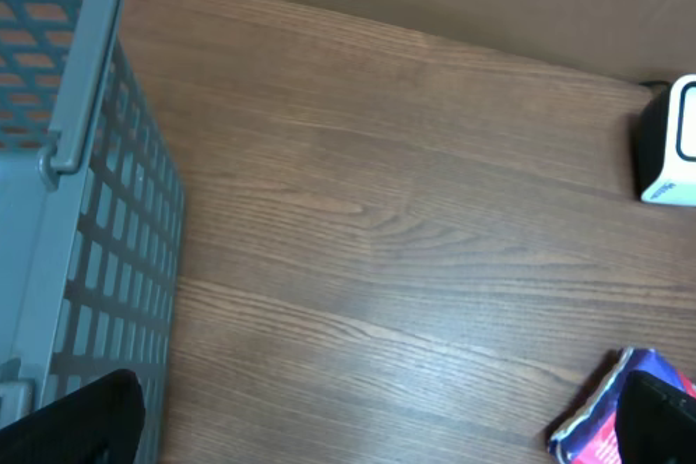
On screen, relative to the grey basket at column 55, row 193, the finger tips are lower.
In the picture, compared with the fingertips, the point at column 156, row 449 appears lower.
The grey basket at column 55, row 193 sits 7.6 in from the gripper's fingertips.
